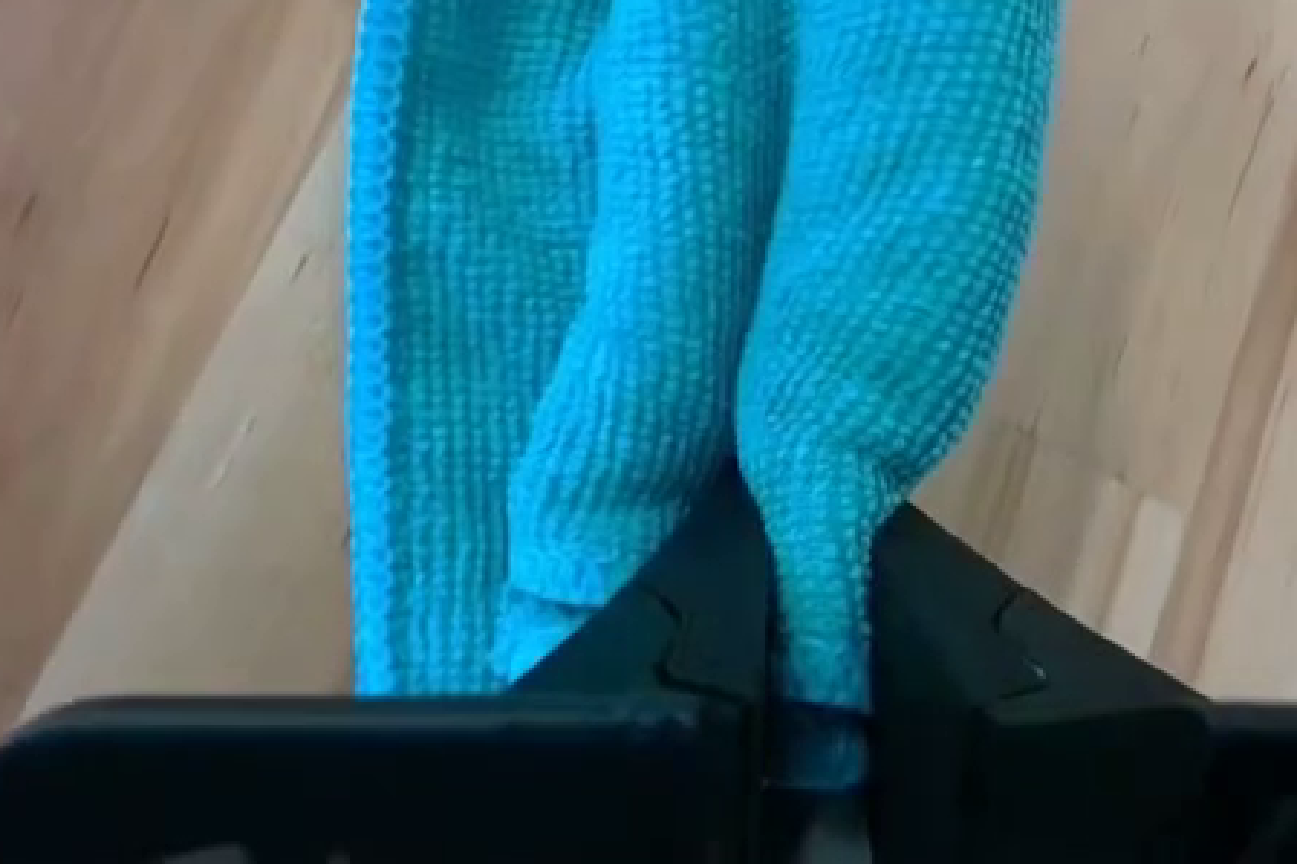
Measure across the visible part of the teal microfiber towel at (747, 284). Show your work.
True size ≈ 6.5 cm
Endpoints: (350, 247), (1005, 308)
Size in pixels = √((1005 - 350)² + (308 - 247)²) = 658 px
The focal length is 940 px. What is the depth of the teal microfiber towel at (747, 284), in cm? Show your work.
Distance from the camera = focal length · true size / size in pixels = 940 · 6.5 / 658 = 9.3 cm
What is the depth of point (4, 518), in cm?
9.6
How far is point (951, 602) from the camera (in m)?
0.072
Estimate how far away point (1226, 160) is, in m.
0.135
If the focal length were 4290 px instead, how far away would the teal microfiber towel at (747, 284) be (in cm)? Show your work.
Distance from the camera = focal length · true size / size in pixels = 4290 · 6.5 / 658 = 42.4 cm
